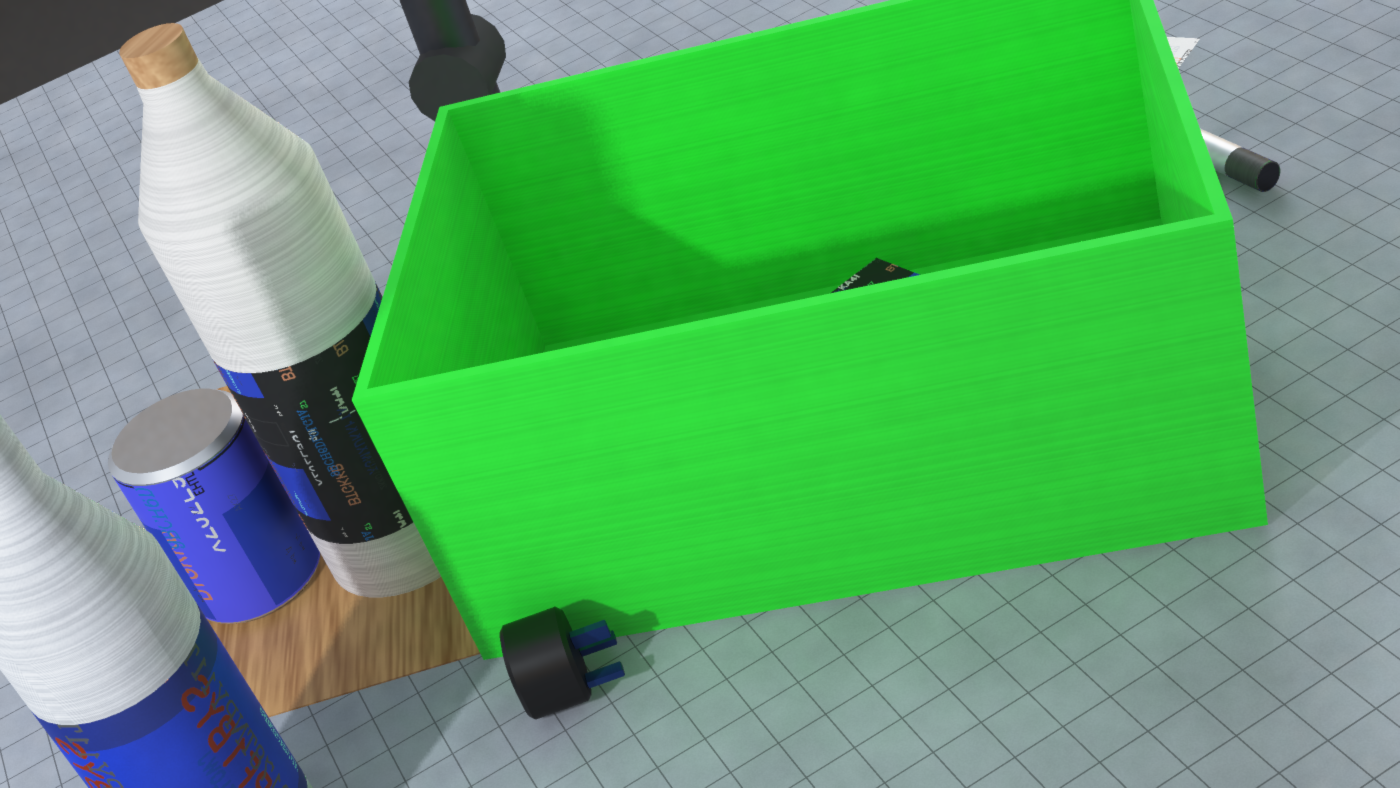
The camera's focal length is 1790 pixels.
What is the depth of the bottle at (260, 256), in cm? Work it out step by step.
Real span ≈ 31.6 cm
Opposite edges: (147, 30), (424, 585)
Apparent span = √((424 − 147)² + (585 − 30)²) = 620 px
Distance from the camera = focal length × real span / apparent span = 1790 × 31.6 / 620 = 91.2 cm
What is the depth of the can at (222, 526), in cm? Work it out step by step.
Real span ≈ 12.7 cm
Opposite edges: (154, 403), (271, 613)
Apparent span = √((271 − 154)² + (613 − 403)²) = 240 px
Distance from the camera = focal length × real span / apparent span = 1790 × 12.7 / 240 = 94.7 cm
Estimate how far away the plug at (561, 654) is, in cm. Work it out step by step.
Real span ≈ 4.5 cm
Opposite edges: (546, 610), (578, 703)
Apparent span = √((578 − 546)² + (703 − 610)²) = 98 px
Distance from the camera = focal length × real span / apparent span = 1790 × 4.5 / 98 = 82.2 cm
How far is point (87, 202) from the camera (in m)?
1.431
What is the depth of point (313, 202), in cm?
83.3
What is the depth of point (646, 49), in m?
1.369
